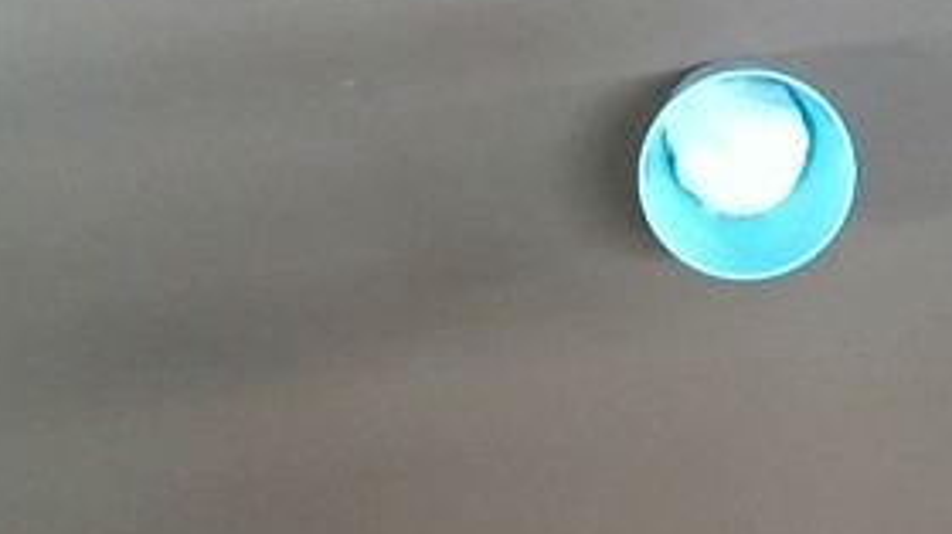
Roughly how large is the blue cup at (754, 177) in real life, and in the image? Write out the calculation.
Physical span ≈ 8.6 cm
Edges: (651, 126), (843, 222)
Span in pixels = √((843 - 651)² + (222 - 126)²) = 215 px
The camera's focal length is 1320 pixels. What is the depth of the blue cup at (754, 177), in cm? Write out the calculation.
Depth = focal length × physical span / span in pixels = 1320 × 8.6 / 215 = 52.8 cm
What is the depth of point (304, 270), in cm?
56.4
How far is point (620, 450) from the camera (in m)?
0.585
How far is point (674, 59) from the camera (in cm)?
53.7
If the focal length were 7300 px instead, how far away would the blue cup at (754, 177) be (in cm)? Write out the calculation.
Depth = focal length × physical span / span in pixels = 7300 × 8.6 / 215 = 292.0 cm
